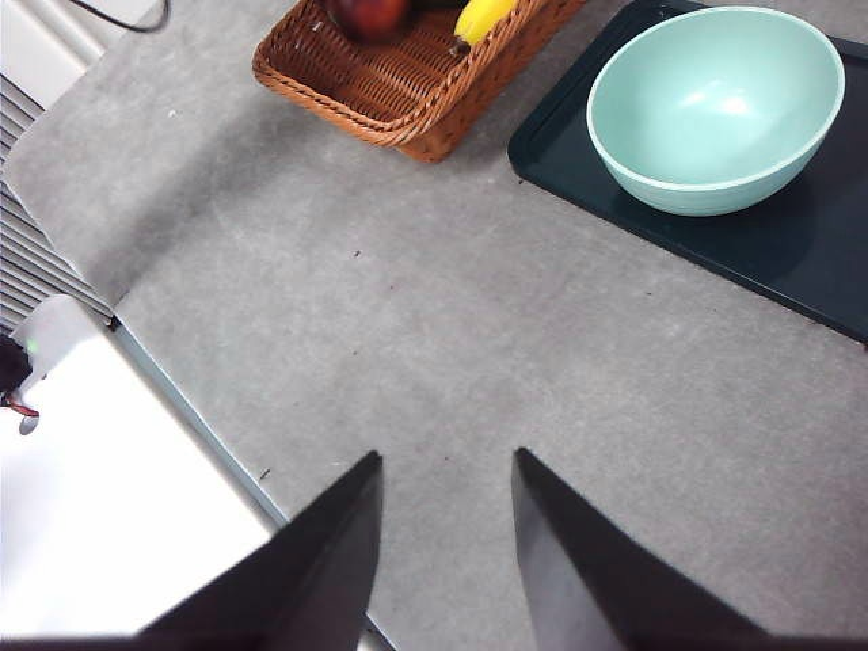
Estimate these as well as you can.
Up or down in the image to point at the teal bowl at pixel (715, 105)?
Shift up, then it points at the teal bowl at pixel (715, 105).

